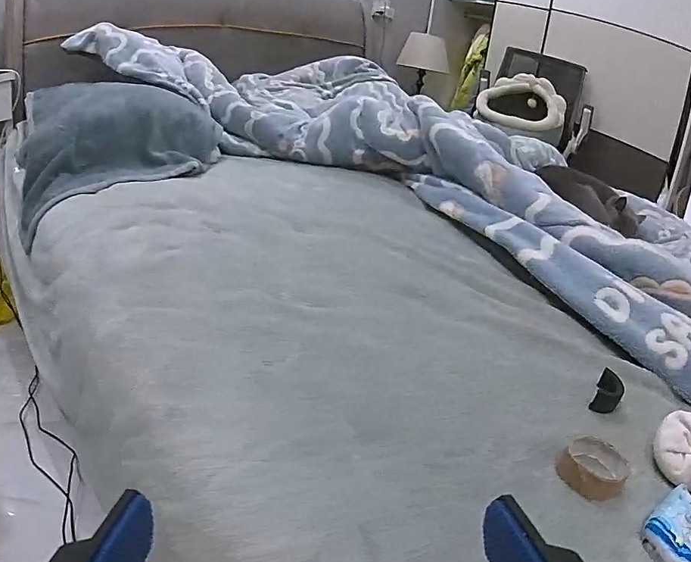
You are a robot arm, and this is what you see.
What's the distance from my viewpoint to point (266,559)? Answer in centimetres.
about 22.4 cm
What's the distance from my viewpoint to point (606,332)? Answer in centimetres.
about 45.2 cm
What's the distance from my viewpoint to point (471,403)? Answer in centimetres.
about 33.2 cm
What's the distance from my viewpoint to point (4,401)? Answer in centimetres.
about 78.4 cm
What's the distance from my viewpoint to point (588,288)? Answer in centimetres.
about 49.0 cm
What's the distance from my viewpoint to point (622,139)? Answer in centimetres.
about 184.3 cm
